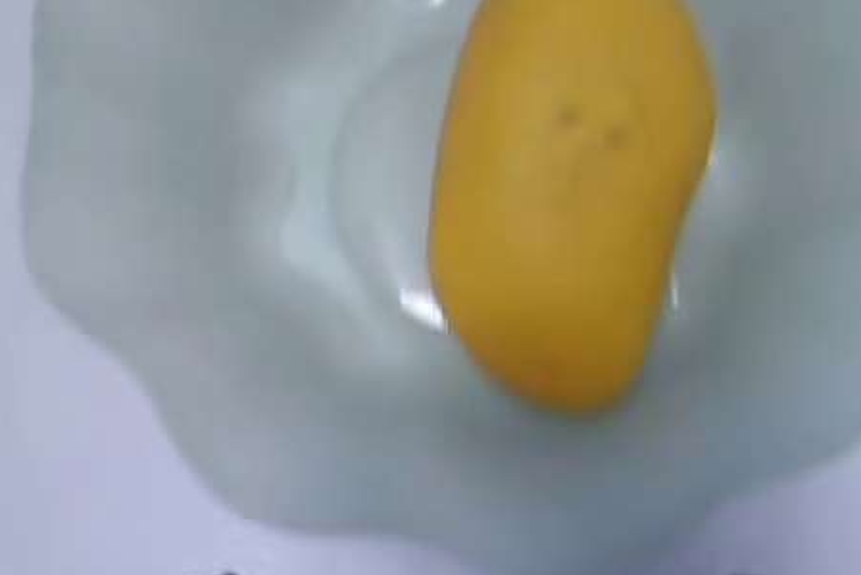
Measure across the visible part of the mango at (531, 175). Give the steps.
True size: about 6.0 cm
Edge pixels: (439, 158), (690, 205)
Size in pixels = sqrt((690 - 439)^2 + (205 - 158)^2) = 255 px
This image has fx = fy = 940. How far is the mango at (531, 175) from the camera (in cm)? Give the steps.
Distance = focal length * true size / size in pixels = 940 * 6.0 / 255 = 22.1 cm
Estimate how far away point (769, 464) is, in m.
0.253
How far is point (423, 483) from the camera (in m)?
0.257
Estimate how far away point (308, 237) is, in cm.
26.0
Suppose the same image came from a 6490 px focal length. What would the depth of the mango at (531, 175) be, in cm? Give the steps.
Distance = focal length * true size / size in pixels = 6490 * 6.0 / 255 = 152.7 cm
